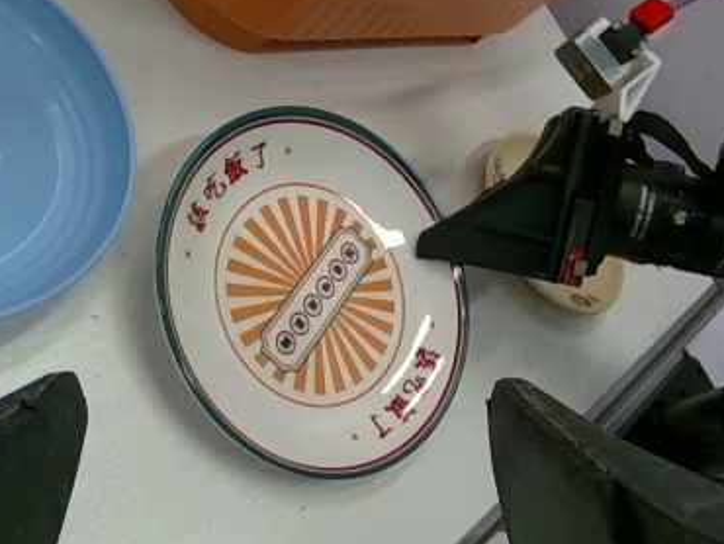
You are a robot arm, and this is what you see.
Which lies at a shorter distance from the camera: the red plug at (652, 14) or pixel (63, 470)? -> Pixel (63, 470).
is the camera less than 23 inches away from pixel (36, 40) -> Yes.
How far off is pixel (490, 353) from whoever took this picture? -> 20.2 inches.
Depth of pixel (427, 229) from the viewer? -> 18.4 inches.
